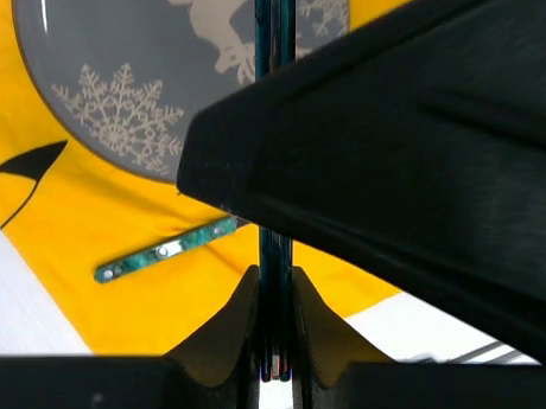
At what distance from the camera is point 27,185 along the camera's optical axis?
0.33 m

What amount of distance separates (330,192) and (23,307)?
0.37 meters

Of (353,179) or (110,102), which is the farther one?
(110,102)

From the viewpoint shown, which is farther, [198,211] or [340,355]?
[198,211]

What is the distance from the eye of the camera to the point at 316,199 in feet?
0.21

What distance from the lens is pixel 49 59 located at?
1.007 ft

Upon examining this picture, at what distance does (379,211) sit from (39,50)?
1.013ft

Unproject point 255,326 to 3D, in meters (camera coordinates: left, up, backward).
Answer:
(0.003, -0.025, -0.095)

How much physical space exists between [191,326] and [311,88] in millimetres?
339

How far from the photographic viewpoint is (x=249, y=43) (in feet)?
1.06

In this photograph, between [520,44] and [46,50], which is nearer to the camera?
[520,44]

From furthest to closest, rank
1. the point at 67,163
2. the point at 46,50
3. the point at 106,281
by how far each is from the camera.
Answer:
the point at 106,281 → the point at 67,163 → the point at 46,50

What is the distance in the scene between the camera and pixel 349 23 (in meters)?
0.33

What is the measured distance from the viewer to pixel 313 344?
84mm

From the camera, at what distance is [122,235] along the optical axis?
0.35m

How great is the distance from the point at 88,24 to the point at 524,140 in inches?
12.40

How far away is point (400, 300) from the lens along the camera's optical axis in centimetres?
38.8

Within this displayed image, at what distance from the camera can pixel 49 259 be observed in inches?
13.78

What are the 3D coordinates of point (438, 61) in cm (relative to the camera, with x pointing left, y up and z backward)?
(-2.0, 1.8, -5.7)

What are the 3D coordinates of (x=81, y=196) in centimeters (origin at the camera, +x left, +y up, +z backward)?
(13.7, 0.6, -33.7)

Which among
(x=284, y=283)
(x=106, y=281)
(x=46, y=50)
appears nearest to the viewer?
(x=284, y=283)

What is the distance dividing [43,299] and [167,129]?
16.8 centimetres
